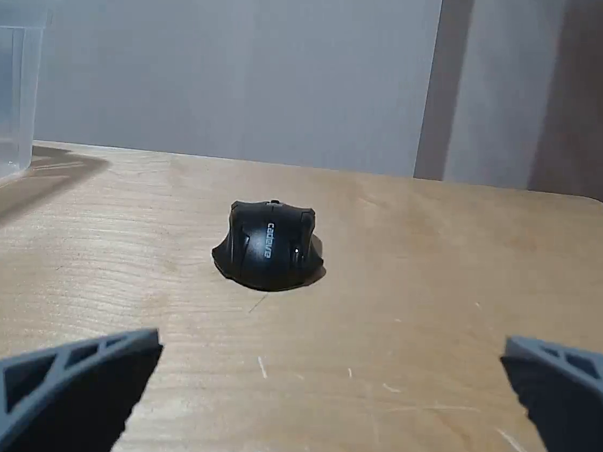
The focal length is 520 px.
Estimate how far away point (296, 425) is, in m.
0.211
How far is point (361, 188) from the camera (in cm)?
57.6
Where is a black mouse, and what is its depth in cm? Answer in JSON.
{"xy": [269, 250], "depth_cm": 32.7}
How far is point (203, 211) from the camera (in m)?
0.442
